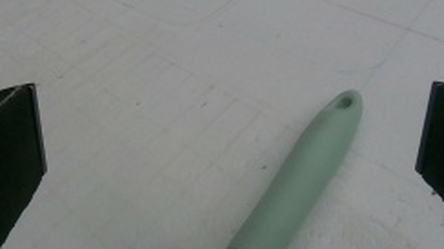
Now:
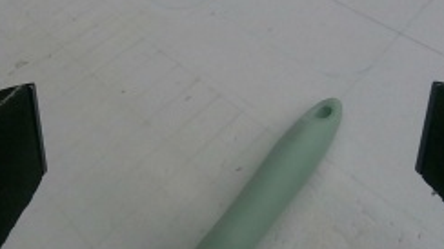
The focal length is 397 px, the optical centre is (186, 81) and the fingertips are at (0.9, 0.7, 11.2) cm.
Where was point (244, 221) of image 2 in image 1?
[277, 212]
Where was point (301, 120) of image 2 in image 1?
[322, 112]
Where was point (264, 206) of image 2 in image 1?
[296, 197]
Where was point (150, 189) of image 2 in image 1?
[174, 195]
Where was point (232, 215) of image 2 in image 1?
[263, 208]
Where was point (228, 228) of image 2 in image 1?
[261, 220]
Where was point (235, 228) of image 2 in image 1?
[269, 219]
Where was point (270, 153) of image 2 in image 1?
[295, 146]
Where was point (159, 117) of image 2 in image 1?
[177, 124]
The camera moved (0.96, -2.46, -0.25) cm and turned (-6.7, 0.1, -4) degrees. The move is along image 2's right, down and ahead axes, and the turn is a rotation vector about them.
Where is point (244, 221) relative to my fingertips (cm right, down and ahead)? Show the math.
Match in image 1: (277, 212)
Lens distortion: small
Corrected for the turn = (277, 212) rotated by (6.7, -0.1, 4) degrees = (266, 168)
Shift in y = 168 - 221 = -53 px
Pixels from centre = 168 - 81 = 87 px
Depth = (focal length * move down - pixels from centre * move ahead) / shift = (397 * (-2.46) - 87 * (-0.25)) / (-53) = (-976.62 - (-21.75)) / (-53) = -954.87 / (-53) = 18.0 cm
Right of the camera = (x - centre x) * depth / focal length = (244 - 186) * 18.0 / 397 = 2.6 cm
Down from the camera = (y - centre y) * depth / focal length = (221 - 81) * 18.0 / 397 = 6.3 cm
Offset = (right, down, depth) - fingertips = (2.6, 6.3, 18.0) - (0.9, 0.7, 11.2) = (1.7, 5.6, 6.8) cm
If I closed now, would that point be between the fingertips? no
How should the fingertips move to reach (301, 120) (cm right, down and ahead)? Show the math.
Match in image 1: (322, 112)
Lens distortion: small
Corrected for the turn = (322, 112) rotated by (6.7, -0.1, 4) degrees = (320, 75)
Shift in y = 75 - 120 = -45 px
Pixels from centre = 75 - 81 = -6 px
Depth = (focal length * move down - pixels from centre * move ahead) / shift = (397 * (-2.46) - (-6) * (-0.25)) / (-45) = (-976.62 - 1.5) / (-45) = -978.12 / (-45) = 21.7 cm
Right of the camera = (x - centre x) * depth / focal length = (301 - 186) * 21.7 / 397 = 6.3 cm
Down from the camera = (y - centre y) * depth / focal length = (120 - 81) * 21.7 / 397 = 2.1 cm
Offset = (right, down, depth) - fingertips = (6.3, 2.1, 21.7) - (0.9, 0.7, 11.2) = (5.4, 1.4, 10.5) cm
If I closed now, would that point be between the fingertips? no
